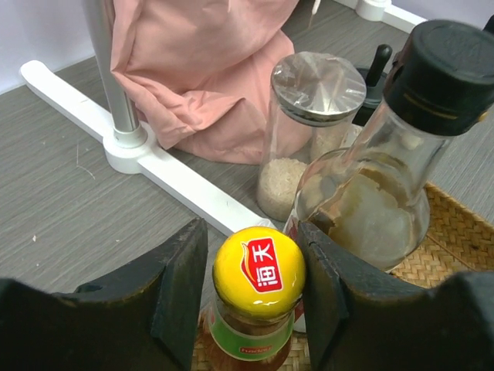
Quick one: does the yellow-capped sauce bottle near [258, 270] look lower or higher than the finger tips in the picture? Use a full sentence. In the picture, the yellow-capped sauce bottle near [258, 270] appears lower than the finger tips.
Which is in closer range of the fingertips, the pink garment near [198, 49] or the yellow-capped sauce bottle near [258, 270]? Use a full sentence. The hand is nearer to either the pink garment or the yellow-capped sauce bottle, and that one is the yellow-capped sauce bottle.
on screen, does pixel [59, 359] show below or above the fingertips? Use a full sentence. Pixel [59, 359] appears below the fingertips in the shot.
